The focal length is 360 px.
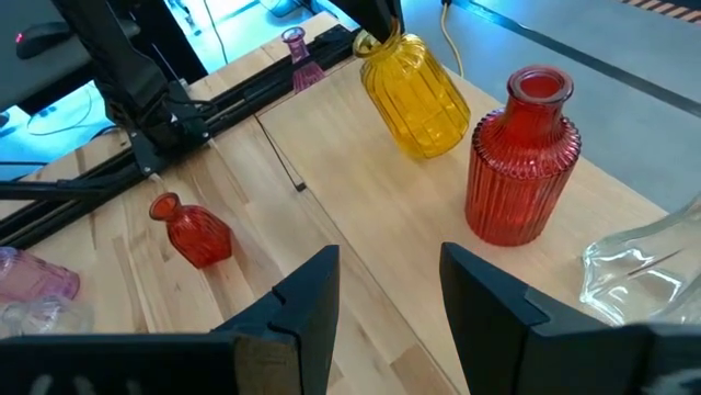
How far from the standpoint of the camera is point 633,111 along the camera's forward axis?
4.954ft

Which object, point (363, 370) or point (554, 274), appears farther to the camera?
point (363, 370)

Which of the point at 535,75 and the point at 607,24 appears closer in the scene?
the point at 535,75

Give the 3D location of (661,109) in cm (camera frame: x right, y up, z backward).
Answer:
(128.5, 37.3, -149.1)

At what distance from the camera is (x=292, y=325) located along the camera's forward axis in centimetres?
6.0

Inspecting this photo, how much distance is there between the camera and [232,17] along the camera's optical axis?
2.580m

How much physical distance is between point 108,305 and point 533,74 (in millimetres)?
554

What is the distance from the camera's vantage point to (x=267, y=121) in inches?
15.49

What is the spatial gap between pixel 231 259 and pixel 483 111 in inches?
14.17

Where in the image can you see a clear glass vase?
(646,270)

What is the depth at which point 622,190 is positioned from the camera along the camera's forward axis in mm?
269

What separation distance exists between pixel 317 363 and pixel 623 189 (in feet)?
0.956

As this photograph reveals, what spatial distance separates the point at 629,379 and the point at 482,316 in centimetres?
3.6

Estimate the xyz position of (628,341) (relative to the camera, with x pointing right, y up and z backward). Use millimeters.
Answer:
(31, -17, -41)

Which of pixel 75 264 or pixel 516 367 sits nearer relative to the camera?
pixel 516 367

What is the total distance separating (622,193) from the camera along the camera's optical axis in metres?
0.267

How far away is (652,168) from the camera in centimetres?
135.3

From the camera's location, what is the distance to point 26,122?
2.348 meters
